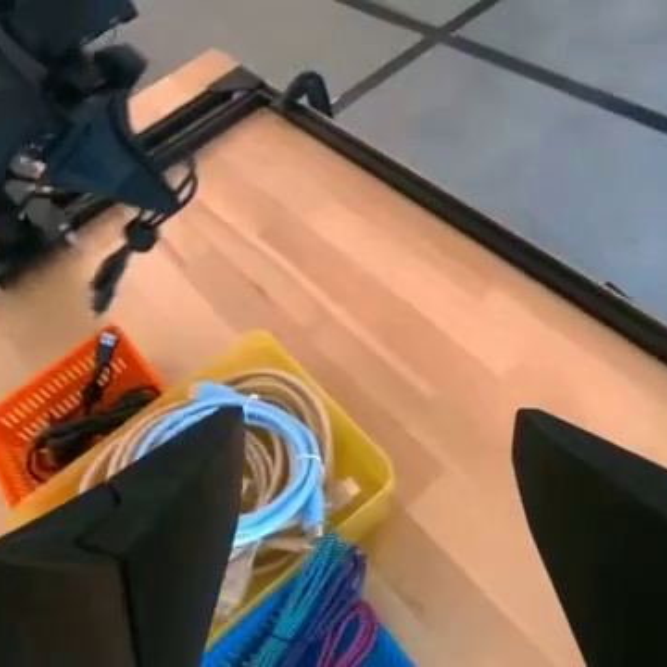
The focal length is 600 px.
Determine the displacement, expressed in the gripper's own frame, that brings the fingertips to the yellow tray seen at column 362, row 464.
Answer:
15 mm right, 206 mm down, 306 mm forward
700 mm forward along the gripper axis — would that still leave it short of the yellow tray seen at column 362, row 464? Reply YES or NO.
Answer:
NO
